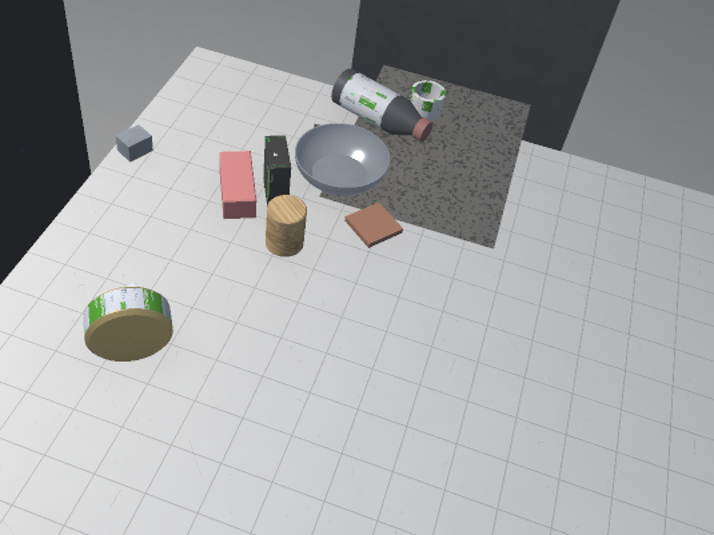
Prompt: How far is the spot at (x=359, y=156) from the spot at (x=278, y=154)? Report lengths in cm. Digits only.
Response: 14.7

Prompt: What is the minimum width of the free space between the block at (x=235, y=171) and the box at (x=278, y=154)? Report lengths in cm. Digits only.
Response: 1.5

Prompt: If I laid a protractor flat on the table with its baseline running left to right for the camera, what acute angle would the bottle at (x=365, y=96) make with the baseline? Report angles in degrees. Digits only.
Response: 36

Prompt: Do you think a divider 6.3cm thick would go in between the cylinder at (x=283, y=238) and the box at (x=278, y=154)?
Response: nope

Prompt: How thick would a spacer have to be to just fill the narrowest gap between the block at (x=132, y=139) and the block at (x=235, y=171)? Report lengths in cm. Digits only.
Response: 9.1

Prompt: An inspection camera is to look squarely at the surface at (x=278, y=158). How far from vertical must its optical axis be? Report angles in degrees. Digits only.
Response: 0

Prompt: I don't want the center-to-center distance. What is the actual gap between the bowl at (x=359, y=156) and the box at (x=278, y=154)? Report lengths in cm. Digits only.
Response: 1.4

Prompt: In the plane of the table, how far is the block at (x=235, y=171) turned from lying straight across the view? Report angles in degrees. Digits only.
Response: 80

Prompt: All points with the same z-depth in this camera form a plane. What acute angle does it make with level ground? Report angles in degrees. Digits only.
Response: 41

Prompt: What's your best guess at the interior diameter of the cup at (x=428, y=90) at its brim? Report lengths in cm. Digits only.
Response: 3.9

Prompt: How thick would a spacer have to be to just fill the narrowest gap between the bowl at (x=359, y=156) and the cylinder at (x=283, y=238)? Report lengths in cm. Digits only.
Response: 5.6

